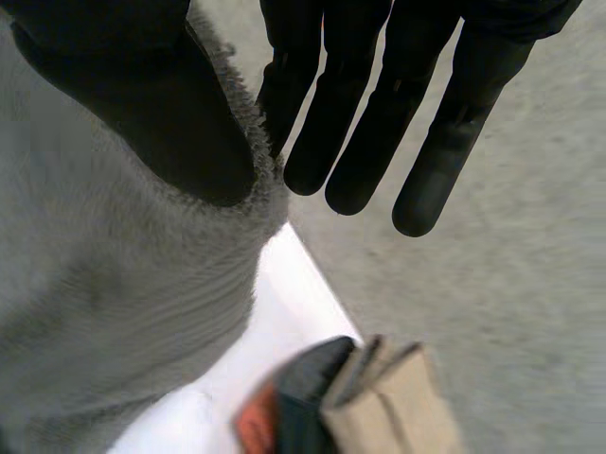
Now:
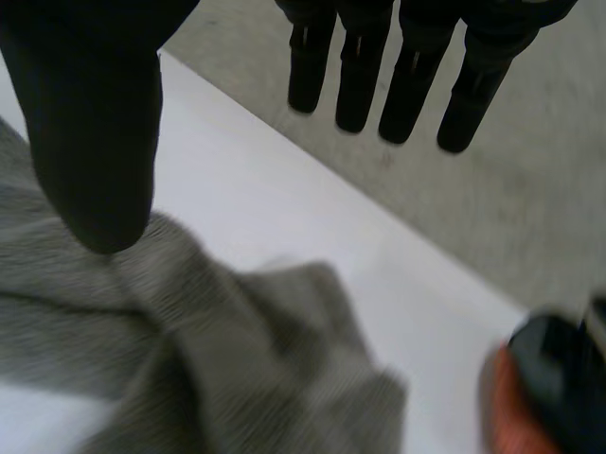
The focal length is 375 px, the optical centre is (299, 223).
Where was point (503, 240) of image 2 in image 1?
[365, 274]
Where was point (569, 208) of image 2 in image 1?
[421, 267]
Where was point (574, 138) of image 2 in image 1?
[442, 213]
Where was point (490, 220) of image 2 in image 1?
[361, 254]
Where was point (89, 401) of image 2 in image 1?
out of view
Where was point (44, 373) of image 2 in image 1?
out of view
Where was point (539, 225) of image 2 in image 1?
[395, 272]
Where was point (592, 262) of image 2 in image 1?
[422, 316]
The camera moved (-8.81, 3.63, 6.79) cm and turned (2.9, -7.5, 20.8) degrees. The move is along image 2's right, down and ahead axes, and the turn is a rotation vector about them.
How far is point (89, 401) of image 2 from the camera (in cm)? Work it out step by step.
Match in image 1: out of view, so can't triangulate
Estimated depth ≈ 18.8 cm
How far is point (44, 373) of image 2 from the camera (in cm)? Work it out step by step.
Match in image 1: out of view, so can't triangulate
Estimated depth ≈ 18.8 cm
